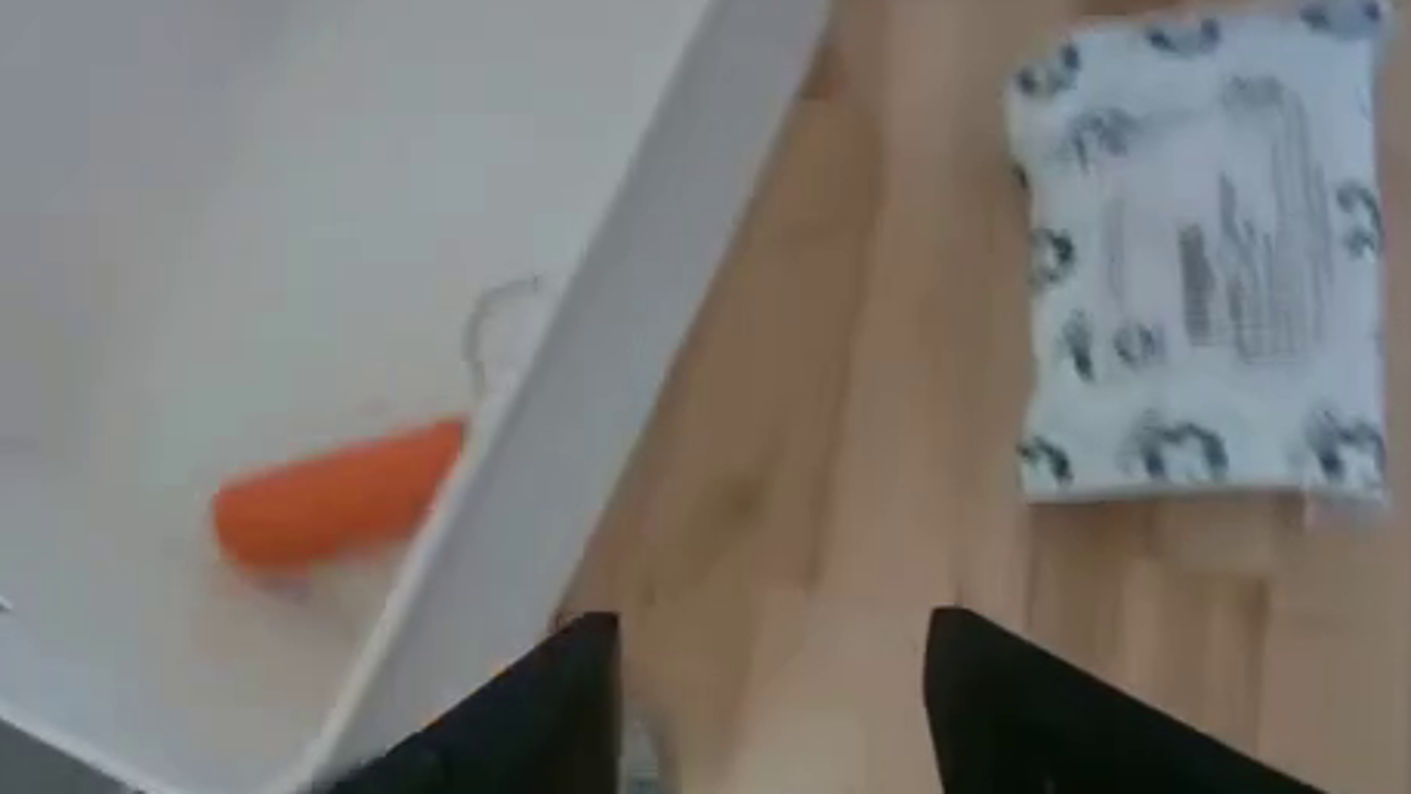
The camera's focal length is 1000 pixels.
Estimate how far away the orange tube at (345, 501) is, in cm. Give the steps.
Real size ≈ 4.2 cm
Opposite edges: (331, 452), (361, 552)
Size in pixels = √((361 - 331)² + (552 - 452)²) = 104 px
Distance from the camera = focal length · real size / size in pixels = 1000 · 4.2 / 104 = 40.4 cm
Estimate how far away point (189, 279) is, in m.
0.441
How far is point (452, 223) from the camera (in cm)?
43.3
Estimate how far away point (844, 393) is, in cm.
40.4
